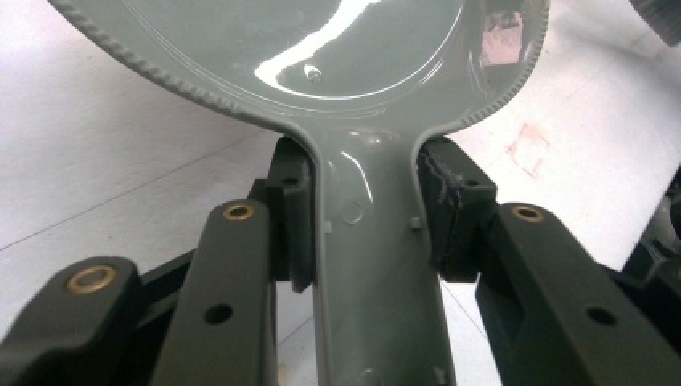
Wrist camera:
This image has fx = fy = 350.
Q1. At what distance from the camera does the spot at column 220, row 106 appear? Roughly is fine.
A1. It's 9 centimetres away.

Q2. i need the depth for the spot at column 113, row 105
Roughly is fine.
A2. That's 17 centimetres.

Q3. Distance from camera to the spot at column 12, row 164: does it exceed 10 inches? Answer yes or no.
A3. no

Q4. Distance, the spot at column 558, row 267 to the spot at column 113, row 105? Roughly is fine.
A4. Around 19 centimetres, point to point.

